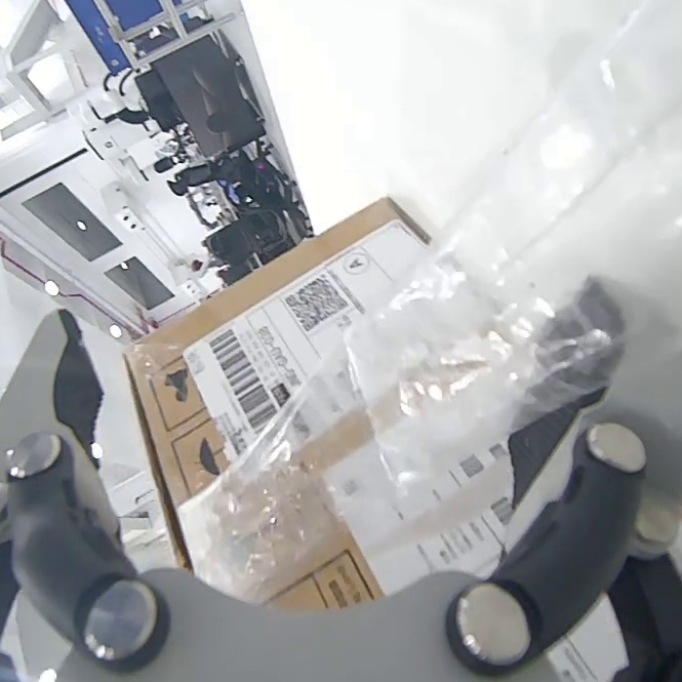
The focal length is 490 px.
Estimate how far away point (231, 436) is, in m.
0.20
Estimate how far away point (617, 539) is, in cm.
6.4
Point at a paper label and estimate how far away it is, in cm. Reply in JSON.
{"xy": [245, 370], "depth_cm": 21.7}
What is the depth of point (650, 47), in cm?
8.3
